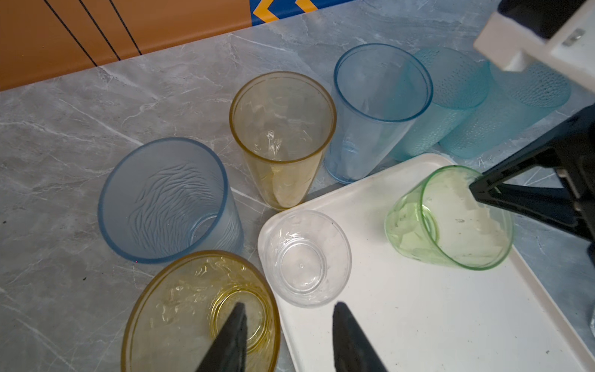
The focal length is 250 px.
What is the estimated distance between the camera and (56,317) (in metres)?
0.26

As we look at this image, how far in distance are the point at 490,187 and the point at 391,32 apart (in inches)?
14.08

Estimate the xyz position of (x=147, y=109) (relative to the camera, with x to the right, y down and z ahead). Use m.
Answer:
(-0.218, -0.104, 0.355)

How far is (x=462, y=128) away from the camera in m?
0.30

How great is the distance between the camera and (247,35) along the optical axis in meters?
0.42

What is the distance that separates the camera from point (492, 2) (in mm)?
486

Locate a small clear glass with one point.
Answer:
[304,259]

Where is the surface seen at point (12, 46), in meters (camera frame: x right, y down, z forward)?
(-0.409, -0.187, 0.340)

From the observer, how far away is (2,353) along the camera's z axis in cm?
24.3

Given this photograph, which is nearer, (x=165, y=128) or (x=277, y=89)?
(x=277, y=89)

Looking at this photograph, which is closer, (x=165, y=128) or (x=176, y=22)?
(x=165, y=128)

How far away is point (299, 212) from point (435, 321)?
178mm

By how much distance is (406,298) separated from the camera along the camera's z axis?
10.97 inches

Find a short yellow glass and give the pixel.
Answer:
(181,323)

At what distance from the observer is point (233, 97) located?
1.217 ft

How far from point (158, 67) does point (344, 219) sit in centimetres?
35.8

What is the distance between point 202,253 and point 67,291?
22.8 centimetres

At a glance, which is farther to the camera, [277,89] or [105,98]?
[105,98]

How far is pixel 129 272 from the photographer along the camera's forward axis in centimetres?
27.6

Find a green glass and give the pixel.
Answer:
[446,221]
